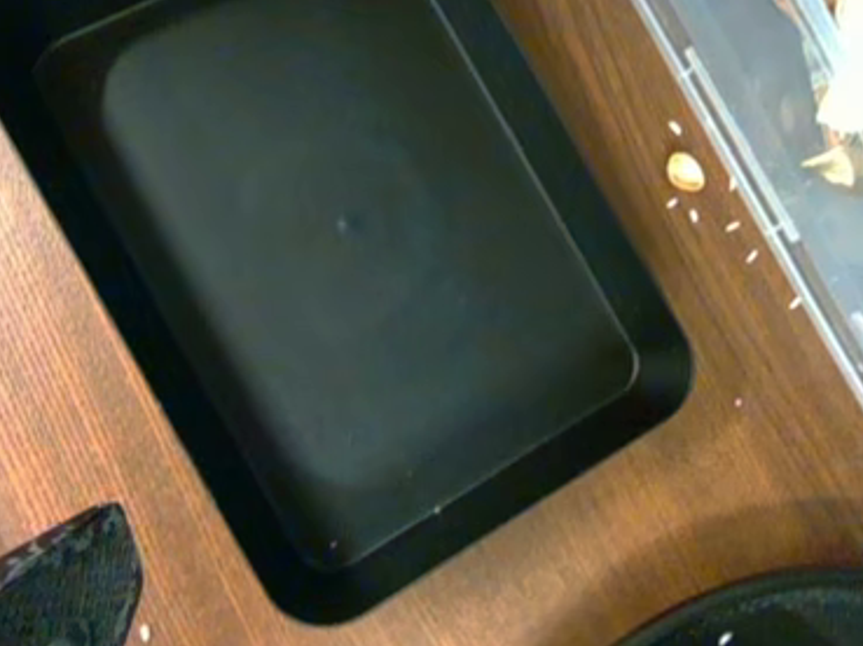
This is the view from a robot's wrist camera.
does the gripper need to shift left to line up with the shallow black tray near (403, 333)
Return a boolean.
true

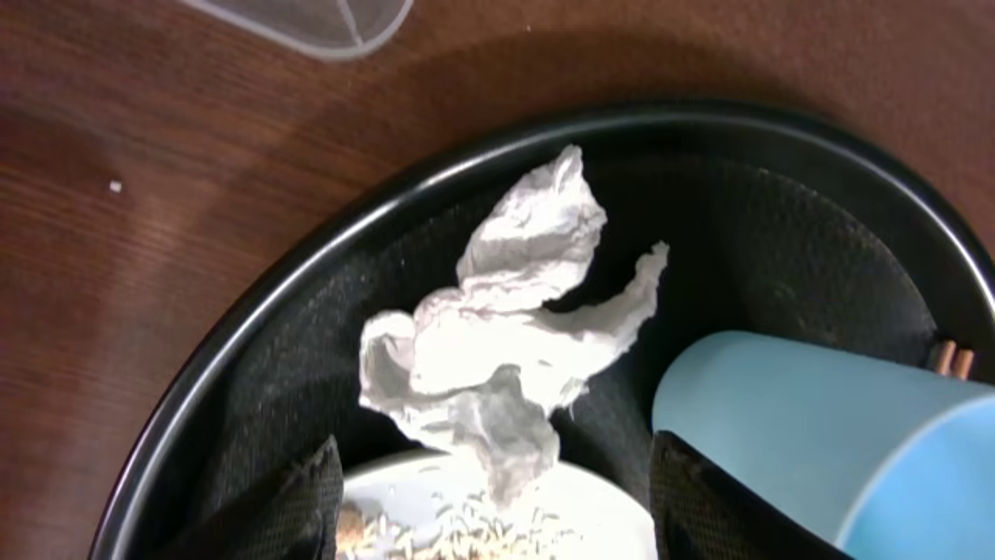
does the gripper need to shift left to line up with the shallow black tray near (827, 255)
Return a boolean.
false

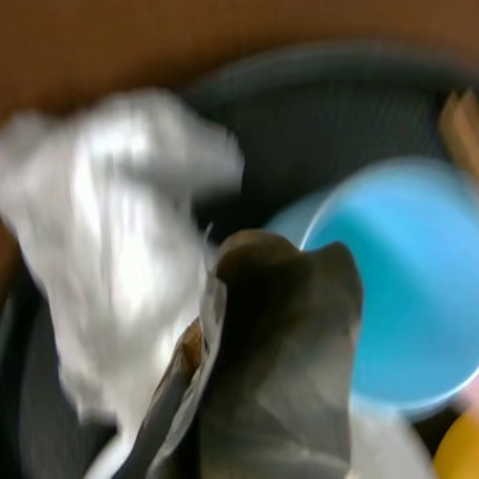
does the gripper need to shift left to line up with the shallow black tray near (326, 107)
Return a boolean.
false

